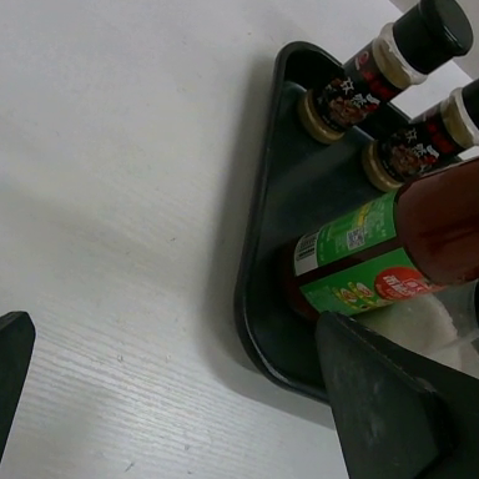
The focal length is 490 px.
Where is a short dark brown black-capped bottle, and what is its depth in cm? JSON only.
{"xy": [430, 34], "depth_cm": 26.1}
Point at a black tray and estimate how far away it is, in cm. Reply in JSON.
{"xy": [309, 181], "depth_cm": 32.3}
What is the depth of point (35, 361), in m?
0.196
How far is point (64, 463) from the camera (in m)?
0.189
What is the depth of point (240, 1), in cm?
34.5
